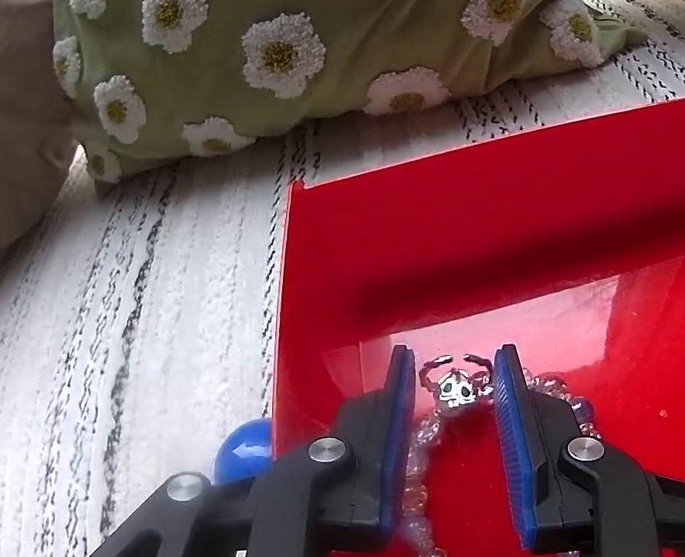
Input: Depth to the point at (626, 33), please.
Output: 22.8 centimetres
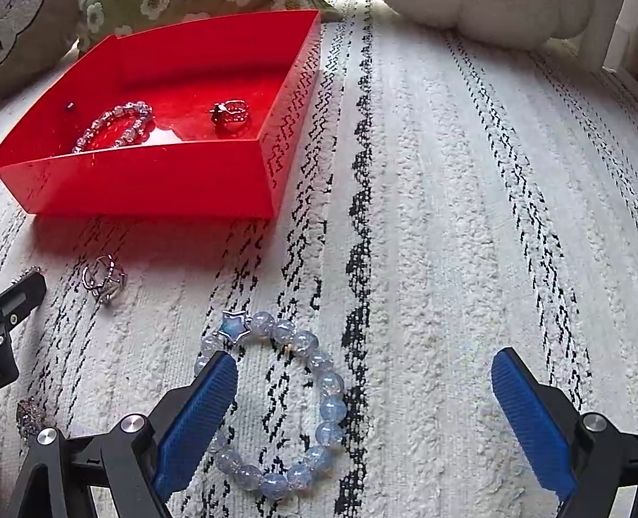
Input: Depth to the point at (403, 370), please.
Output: 12.9 centimetres
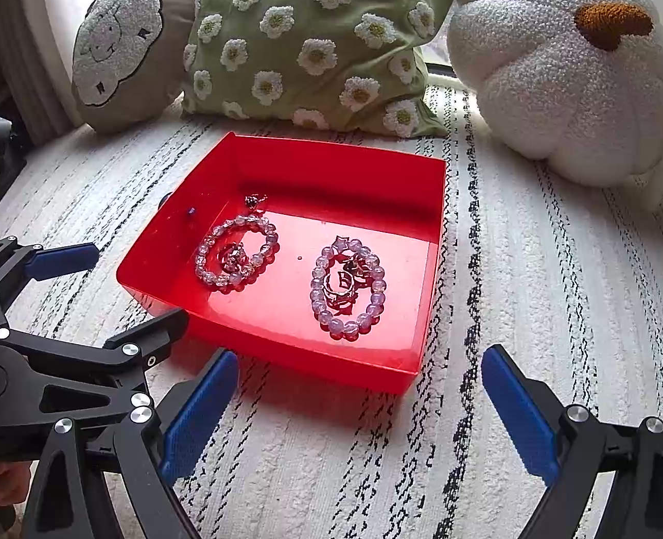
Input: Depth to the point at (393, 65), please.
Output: 30.3 centimetres
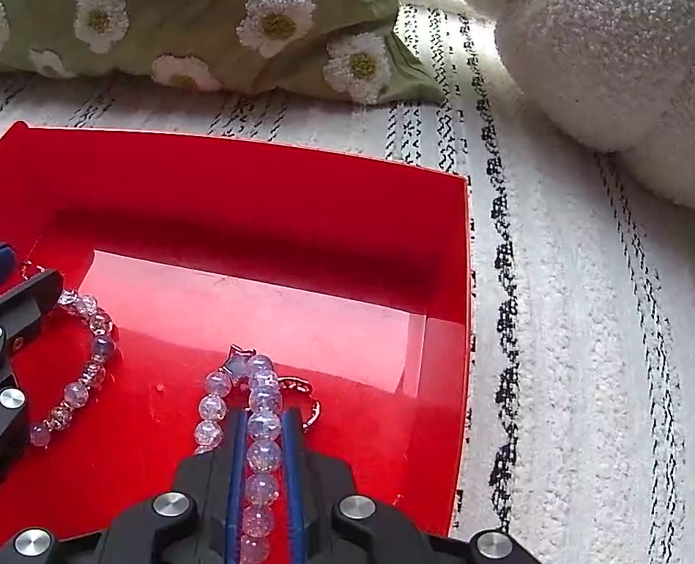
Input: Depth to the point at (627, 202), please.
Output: 26.0 centimetres
